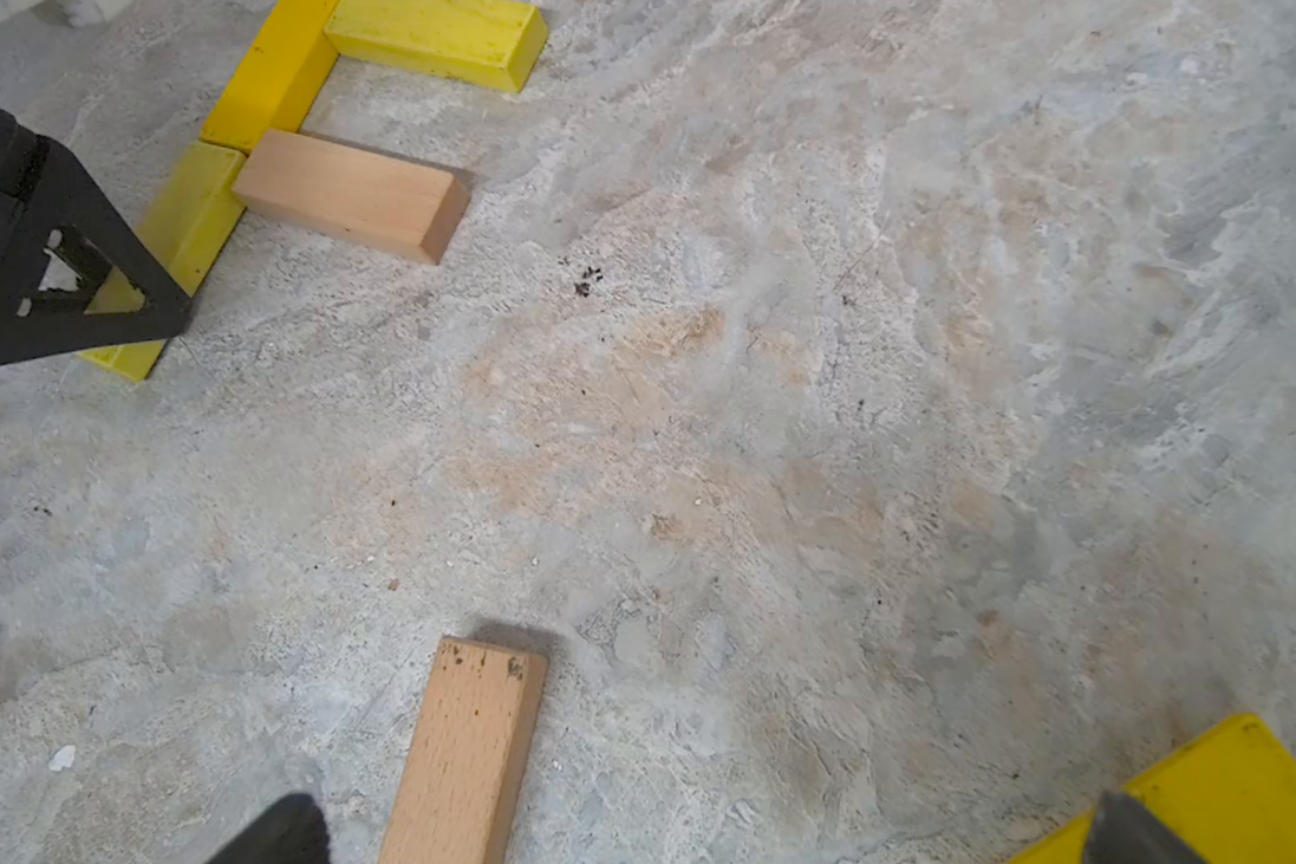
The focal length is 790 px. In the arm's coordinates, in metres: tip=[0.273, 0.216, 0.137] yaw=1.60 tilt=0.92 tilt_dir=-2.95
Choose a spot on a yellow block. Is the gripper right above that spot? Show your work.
Yellow block: at (424, 28)
Going straight down, the gripper lands at: (798, 800)
Error right in the picture: about -0.133 m
Error up in the picture: about 0.253 m
Picture right, in the arm's axes = (cos(yaw), sin(yaw)) = (cos(1.60), sin(1.60)) = (-0.029, 1.000)
Picture up, in the arm's axes = (-sin(yaw), cos(yaw)) = (-1.000, -0.029)
Move = error right * picture right + error up * picture up = -0.133 * (-0.029, 1.000) + 0.253 * (-1.000, -0.029) = (-0.249, -0.140) m
Target = tip + move = (0.273, 0.216) + (-0.249, -0.140) = (0.024, 0.076) m
Distance to move = sqrt((-0.249)^2 + (-0.140)^2) = 0.286 m
Lined up (within 0.02 m)? 0.286 >= 0.02, so no
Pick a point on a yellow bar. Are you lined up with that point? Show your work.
Yellow bar: at (267, 98)
Going straight down, the gripper lands at: (798, 800)
Error right in the picture: about -0.198 m
Error up in the picture: about 0.233 m
Picture right, in the arm's axes = (cos(yaw), sin(yaw)) = (cos(1.60), sin(1.60)) = (-0.029, 1.000)
Picture up, in the arm's axes = (-sin(yaw), cos(yaw)) = (-1.000, -0.029)
Move = error right * picture right + error up * picture up = -0.198 * (-0.029, 1.000) + 0.233 * (-1.000, -0.029) = (-0.227, -0.205) m
Target = tip + move = (0.273, 0.216) + (-0.227, -0.205) = (0.046, 0.011) m
Distance to move = sqrt((-0.227)^2 + (-0.205)^2) = 0.306 m
Lined up (within 0.02 m)? 0.306 >= 0.02, so no
